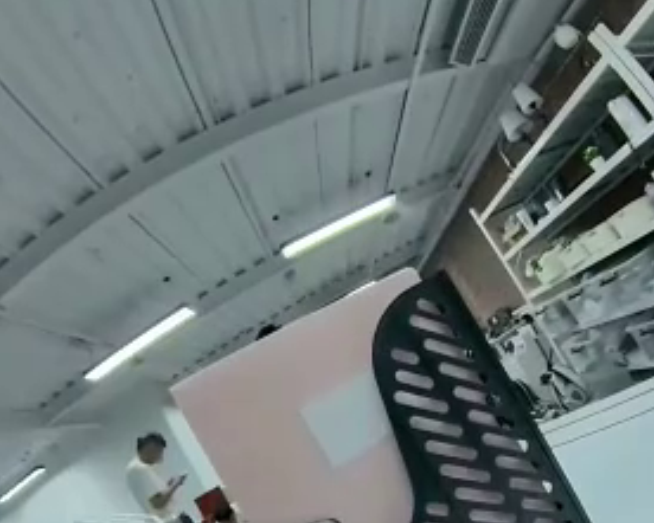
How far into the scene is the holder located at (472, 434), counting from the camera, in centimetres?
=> Roughly 25.4 cm
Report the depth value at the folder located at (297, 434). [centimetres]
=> Roughly 26.0 cm
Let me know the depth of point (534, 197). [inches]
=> Roughly 116.2 in
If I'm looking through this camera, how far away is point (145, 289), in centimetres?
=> Roughly 349.4 cm
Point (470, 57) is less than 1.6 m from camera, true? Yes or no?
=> No
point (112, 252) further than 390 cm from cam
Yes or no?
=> No
